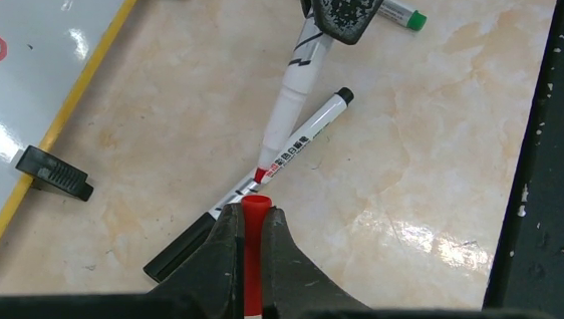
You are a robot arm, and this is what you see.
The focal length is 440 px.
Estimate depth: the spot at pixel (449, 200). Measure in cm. 22.0 cm
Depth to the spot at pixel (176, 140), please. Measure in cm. 24.0 cm
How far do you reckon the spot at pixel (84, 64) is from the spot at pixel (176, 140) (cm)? 6.5 cm
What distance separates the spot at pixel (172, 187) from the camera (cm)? 22.8 cm
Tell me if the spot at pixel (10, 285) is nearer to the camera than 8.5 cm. No
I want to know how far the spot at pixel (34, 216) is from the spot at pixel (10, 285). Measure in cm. 3.7 cm
